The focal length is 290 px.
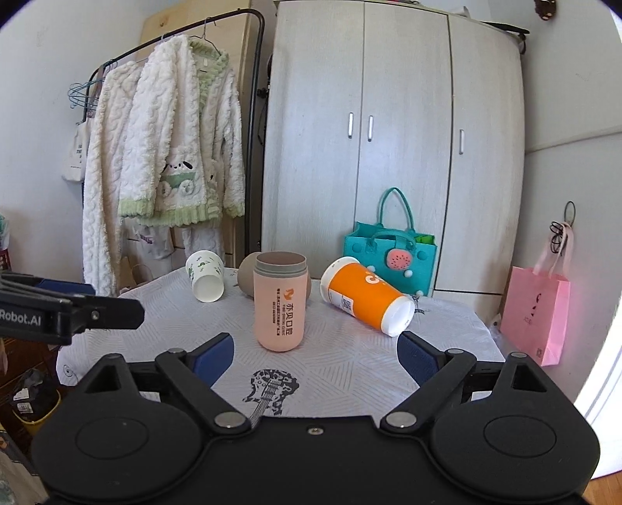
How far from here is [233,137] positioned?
95.7 cm

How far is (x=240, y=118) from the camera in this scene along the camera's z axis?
949 mm

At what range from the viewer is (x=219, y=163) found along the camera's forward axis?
0.970 meters

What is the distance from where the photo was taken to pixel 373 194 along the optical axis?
1.028 meters

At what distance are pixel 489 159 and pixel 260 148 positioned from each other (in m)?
1.018

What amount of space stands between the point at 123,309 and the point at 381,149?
3.360 feet

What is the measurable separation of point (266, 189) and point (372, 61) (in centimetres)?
65.7

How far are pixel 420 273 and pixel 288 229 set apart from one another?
516 mm

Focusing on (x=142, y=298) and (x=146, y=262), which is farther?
(x=146, y=262)

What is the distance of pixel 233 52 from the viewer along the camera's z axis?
0.991 metres

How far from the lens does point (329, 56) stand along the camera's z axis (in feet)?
2.898

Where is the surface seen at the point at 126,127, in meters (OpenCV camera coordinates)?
(-0.659, -0.508, 0.768)

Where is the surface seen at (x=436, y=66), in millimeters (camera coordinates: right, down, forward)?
(478, -799, 842)

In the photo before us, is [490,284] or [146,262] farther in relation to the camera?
[146,262]

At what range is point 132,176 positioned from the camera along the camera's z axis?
0.649 metres

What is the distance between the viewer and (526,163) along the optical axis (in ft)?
3.015

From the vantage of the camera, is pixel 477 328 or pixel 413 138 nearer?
pixel 477 328

